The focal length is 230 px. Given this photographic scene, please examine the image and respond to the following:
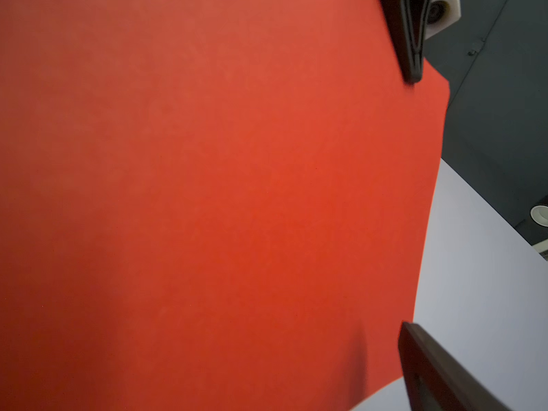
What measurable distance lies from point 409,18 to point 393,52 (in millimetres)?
15

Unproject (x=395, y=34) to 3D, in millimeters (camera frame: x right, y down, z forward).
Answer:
(64, -84, 114)

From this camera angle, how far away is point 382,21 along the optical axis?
0.11 metres

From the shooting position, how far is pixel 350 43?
0.10 m

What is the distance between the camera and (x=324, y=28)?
0.302 ft

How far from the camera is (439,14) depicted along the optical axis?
0.16 m

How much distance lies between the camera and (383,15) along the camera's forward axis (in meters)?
0.11

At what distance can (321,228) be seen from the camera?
0.322 ft

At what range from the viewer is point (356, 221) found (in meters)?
0.11

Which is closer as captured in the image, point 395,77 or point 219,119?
point 219,119

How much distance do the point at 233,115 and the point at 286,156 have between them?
0.88 inches

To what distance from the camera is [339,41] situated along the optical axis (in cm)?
9.4

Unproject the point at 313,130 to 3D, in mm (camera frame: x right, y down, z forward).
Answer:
(16, -28, 90)

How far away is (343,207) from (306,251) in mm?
27

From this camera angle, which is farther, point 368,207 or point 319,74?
point 368,207

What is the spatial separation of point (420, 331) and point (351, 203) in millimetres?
55

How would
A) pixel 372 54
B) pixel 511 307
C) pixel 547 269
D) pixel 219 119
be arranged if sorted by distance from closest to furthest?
pixel 219 119 < pixel 372 54 < pixel 511 307 < pixel 547 269

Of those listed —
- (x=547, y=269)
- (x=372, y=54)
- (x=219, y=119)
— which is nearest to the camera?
(x=219, y=119)

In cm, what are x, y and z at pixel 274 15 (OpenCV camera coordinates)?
(0.1, -6.4, 8.4)

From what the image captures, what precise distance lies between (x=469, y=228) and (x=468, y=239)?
0.131 ft

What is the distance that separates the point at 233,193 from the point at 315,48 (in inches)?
2.44

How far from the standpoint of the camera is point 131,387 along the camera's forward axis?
0.07 meters

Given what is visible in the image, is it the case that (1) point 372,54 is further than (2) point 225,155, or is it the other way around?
(1) point 372,54
